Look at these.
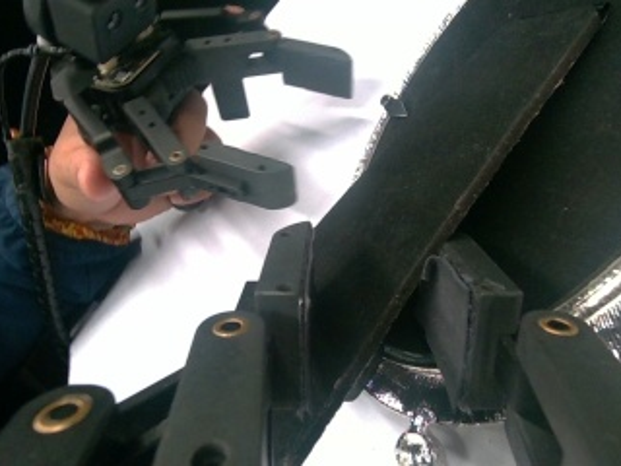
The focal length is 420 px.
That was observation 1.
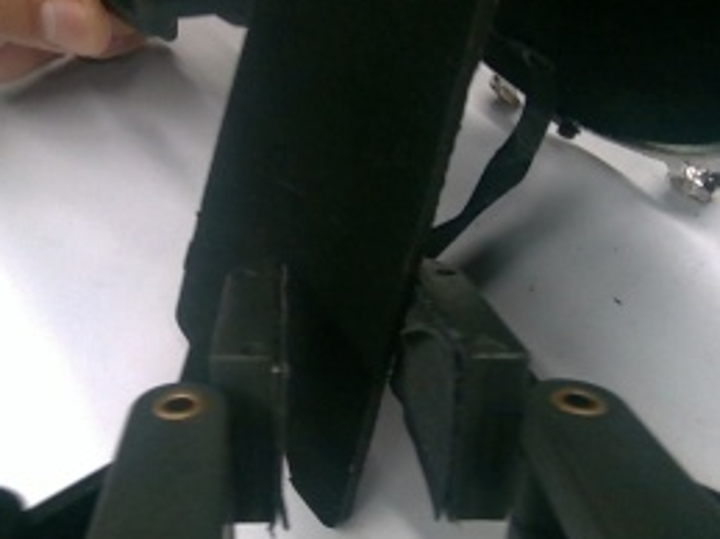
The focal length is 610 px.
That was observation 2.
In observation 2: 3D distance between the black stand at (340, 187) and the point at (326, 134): 0.9 cm
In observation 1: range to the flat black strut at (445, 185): 8.6 cm
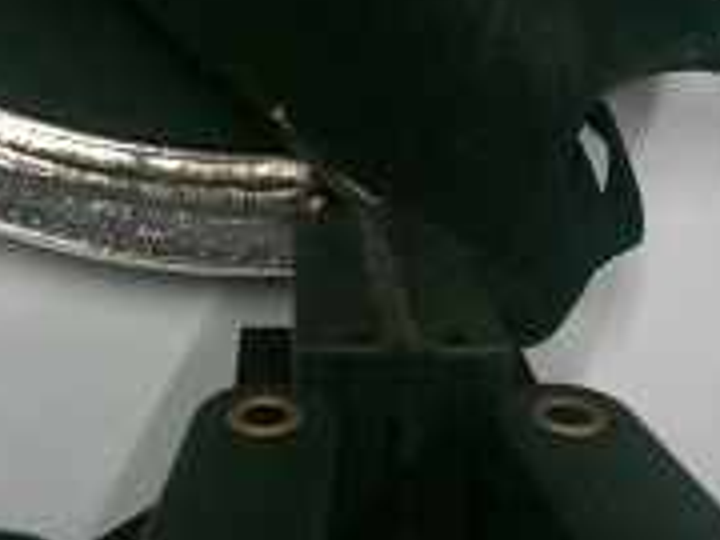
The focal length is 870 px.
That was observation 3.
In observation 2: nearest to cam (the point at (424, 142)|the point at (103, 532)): the point at (103, 532)
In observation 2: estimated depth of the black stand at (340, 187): 9.5 cm
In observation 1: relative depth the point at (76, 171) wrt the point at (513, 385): 16.6 cm
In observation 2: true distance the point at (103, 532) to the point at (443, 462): 4.3 cm
